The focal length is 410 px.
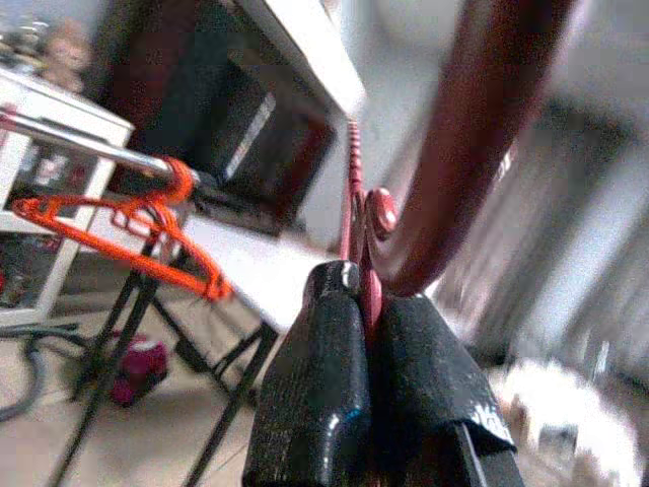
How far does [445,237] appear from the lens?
56mm

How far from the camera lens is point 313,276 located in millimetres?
89

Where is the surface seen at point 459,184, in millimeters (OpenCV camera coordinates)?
(18, -7, 54)

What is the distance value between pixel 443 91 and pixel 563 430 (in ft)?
3.642

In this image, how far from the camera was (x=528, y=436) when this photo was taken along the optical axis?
89.8 centimetres

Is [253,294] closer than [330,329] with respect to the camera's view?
No

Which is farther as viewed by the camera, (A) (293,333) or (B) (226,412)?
(B) (226,412)

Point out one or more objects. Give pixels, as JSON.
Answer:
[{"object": "dark red hanger", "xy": [367, 245]}]

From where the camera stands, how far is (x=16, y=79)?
3.129 feet

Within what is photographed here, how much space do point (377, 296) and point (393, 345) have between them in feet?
0.042

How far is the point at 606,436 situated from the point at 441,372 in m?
1.191

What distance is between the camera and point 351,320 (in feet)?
0.220

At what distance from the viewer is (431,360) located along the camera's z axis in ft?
0.202

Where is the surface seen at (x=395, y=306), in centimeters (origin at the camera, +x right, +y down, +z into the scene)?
(1.2, 1.2, 7.2)

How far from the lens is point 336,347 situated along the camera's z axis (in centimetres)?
6.2

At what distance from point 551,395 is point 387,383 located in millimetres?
1173

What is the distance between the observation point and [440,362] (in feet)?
0.201
